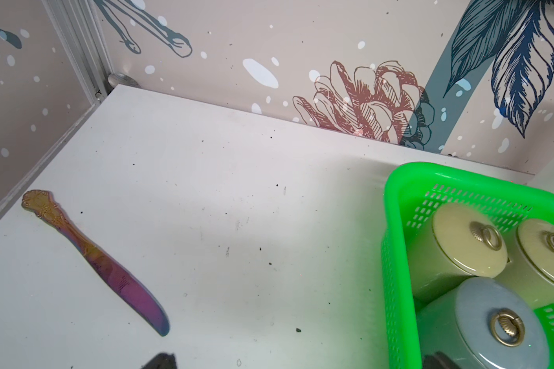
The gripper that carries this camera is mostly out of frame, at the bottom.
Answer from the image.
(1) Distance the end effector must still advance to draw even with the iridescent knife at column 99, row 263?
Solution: 6.2 in.
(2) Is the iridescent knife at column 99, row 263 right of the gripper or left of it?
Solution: Left.
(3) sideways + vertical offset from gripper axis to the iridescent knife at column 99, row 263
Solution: 8.1 in to the left, 3.1 in down.
